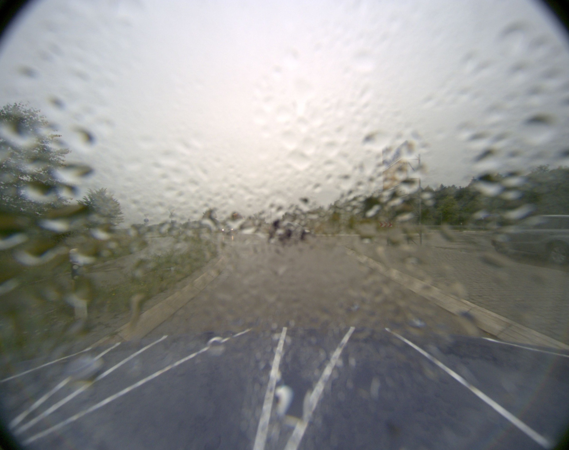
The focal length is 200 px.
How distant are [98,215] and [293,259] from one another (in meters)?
26.2

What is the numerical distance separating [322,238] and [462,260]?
10700 millimetres

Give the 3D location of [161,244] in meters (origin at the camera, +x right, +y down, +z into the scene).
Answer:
(-8.66, 1.21, 13.91)

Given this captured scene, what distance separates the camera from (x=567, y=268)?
6064mm

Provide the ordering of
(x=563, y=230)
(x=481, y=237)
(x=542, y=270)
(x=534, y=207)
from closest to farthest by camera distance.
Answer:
1. (x=542, y=270)
2. (x=563, y=230)
3. (x=481, y=237)
4. (x=534, y=207)

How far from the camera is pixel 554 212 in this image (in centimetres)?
3773

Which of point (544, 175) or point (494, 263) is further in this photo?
point (544, 175)

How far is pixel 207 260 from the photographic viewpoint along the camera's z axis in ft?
25.7

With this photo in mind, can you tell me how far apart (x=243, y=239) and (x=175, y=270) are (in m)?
12.9

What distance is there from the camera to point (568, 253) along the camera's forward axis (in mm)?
5976

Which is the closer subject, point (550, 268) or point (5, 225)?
point (550, 268)

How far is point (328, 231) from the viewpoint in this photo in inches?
839

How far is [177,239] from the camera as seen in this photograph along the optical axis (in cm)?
1810

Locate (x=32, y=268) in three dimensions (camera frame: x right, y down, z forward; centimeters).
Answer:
(-718, 118, 568)

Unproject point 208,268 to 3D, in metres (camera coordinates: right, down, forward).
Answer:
(-2.64, 1.41, 6.82)

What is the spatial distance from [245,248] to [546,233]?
12675mm

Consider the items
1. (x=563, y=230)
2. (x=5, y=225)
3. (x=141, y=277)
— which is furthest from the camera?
(x=5, y=225)

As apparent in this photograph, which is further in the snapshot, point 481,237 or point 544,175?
point 544,175

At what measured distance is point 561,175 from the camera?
37101mm

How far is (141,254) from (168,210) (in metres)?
21.0

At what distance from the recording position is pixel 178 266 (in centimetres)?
617

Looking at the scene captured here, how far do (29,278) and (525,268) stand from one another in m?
13.4

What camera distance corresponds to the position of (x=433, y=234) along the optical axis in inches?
813
